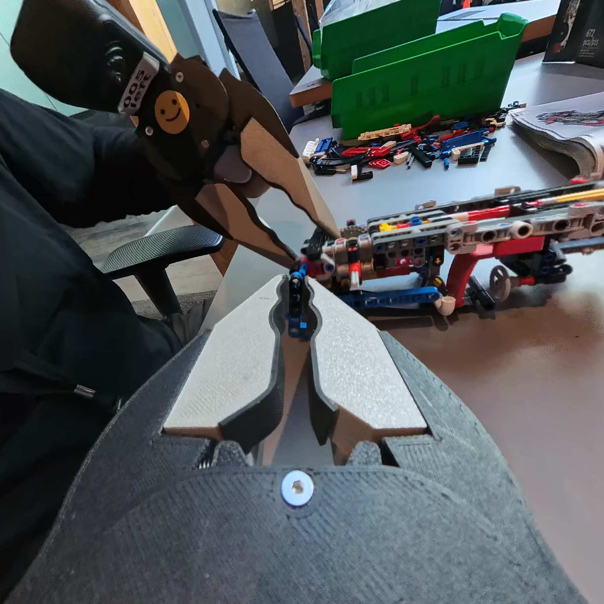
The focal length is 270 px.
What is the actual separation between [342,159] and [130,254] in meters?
0.399

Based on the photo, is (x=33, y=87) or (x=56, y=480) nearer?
(x=56, y=480)

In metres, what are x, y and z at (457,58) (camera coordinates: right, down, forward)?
(0.238, -0.374, 0.420)

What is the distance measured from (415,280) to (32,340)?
319mm

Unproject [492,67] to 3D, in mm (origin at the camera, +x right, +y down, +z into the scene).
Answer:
(291, -358, 420)

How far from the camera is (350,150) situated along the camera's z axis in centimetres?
47.9

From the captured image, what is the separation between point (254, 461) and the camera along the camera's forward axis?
0.165 metres

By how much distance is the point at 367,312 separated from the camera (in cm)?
22.4

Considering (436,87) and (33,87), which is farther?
(33,87)

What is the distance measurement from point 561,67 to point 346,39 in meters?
0.448

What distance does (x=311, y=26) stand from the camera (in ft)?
12.729

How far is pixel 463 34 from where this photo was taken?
53.6 cm

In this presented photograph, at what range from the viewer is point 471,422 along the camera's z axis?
0.067 metres

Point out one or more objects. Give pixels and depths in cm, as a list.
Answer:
- green bin (422, 77): 44.9 cm

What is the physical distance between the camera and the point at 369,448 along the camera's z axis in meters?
0.059

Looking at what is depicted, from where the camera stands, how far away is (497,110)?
0.451 m

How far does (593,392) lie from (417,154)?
0.373 m
